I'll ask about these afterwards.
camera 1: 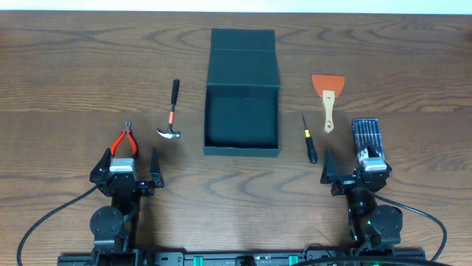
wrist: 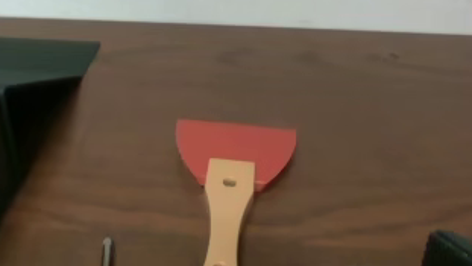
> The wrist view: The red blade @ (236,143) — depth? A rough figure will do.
38 cm
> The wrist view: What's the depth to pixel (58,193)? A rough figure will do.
34 cm
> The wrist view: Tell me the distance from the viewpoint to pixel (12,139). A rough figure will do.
32 cm
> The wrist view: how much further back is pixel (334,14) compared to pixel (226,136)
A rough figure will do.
18 cm
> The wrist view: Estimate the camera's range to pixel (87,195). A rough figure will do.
34 cm
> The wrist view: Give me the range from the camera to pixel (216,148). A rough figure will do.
38 cm
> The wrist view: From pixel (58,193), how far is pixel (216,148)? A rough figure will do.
12 cm
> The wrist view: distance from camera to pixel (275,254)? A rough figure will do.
32 cm
